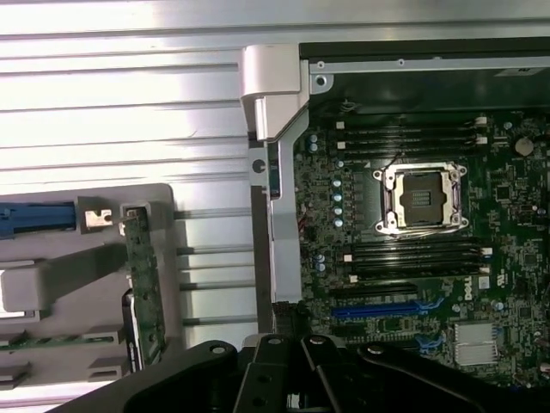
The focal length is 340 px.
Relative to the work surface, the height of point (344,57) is 6.5 inches.
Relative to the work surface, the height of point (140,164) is 0.0 inches.
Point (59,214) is 2.7 inches above the work surface.
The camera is 14.7 inches above the work surface.
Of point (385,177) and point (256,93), point (256,93) is higher.
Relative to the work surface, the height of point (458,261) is 0.8 inches.
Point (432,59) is 6.4 inches above the work surface.
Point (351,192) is 0.7 inches above the work surface.
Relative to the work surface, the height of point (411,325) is 0.6 inches.
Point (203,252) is 0.0 inches above the work surface.
